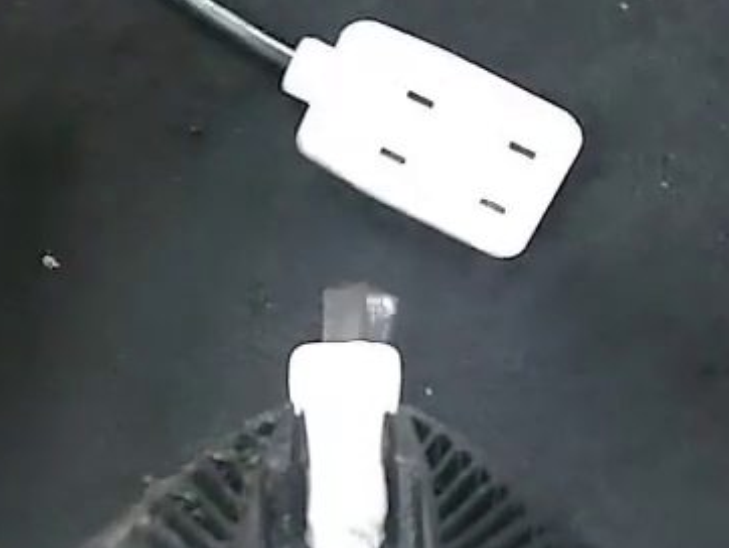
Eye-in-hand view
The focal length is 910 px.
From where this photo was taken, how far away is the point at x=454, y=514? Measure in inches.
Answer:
Roughly 4.1 in
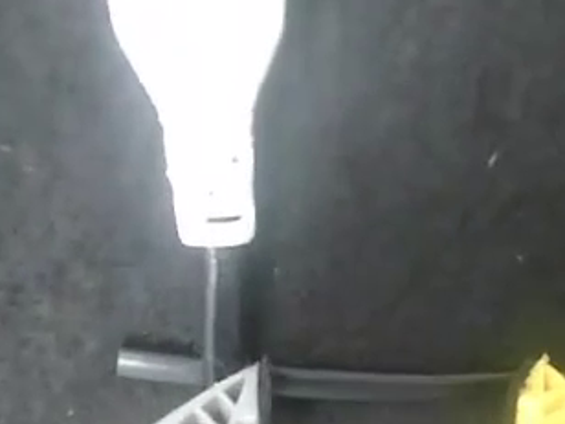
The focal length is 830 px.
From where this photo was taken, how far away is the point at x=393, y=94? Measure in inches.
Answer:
Roughly 4.4 in
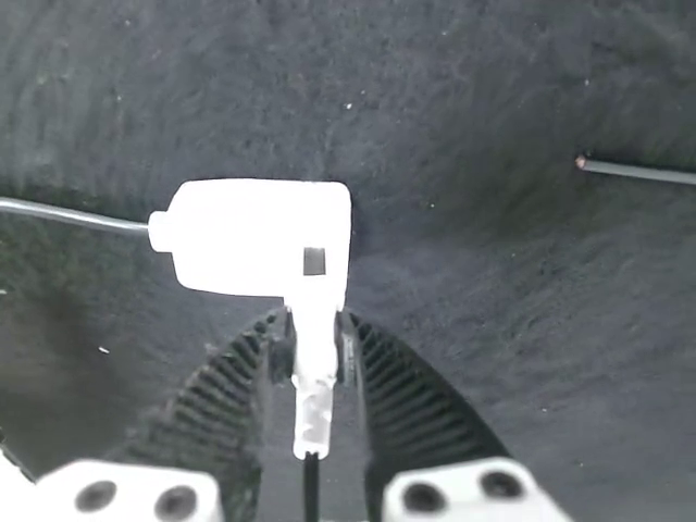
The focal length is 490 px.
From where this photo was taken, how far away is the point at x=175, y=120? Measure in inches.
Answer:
Roughly 5.1 in
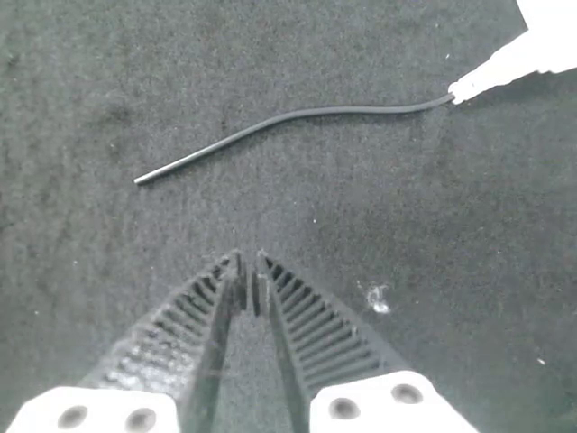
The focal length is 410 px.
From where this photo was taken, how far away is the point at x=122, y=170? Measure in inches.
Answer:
Roughly 6.5 in
